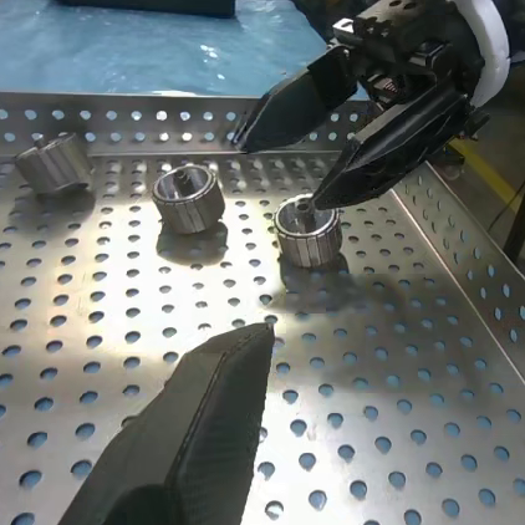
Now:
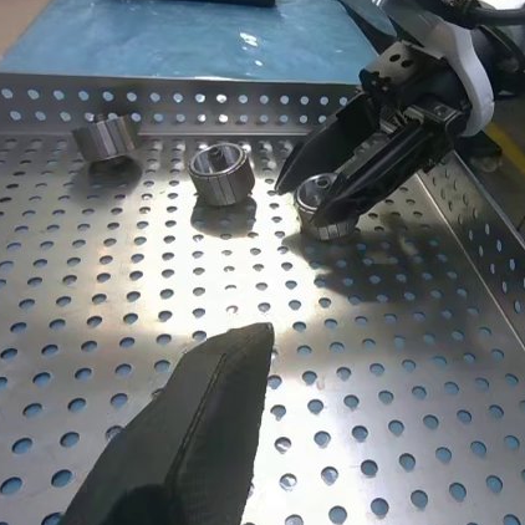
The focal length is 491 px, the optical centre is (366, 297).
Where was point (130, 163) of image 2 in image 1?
[84, 189]
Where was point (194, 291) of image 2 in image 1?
[164, 331]
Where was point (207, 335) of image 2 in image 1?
hidden
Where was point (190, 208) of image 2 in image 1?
[155, 236]
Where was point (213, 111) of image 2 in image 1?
[176, 129]
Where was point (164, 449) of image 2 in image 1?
on the gripper
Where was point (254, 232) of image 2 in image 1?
[227, 261]
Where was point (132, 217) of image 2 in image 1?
[89, 249]
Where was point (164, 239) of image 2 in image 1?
[127, 272]
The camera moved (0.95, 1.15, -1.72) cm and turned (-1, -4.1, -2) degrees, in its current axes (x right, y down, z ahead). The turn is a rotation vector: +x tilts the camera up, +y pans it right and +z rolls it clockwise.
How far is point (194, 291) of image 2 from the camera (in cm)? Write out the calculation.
In image 1: (164, 331)
Lens distortion: small
Corrected for the turn = (164, 331) rotated by (1, 4.1, 2) degrees = (203, 315)
Shift in y = 315 − 291 = 24 px
Pixels from centre = 315 − 297 = 18 px
Depth = (focal length × move down − pixels from centre × move ahead) ÷ shift = (491 × 1.15 − 18 × (-1.72)) ÷ 24 = (564.65 − (-30.96)) ÷ 24 = 595.61 ÷ 24 = 24.8 cm
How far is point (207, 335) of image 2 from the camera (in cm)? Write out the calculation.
In image 1: hidden, so can't triangulate
Depth by eye ≈ 22.1 cm
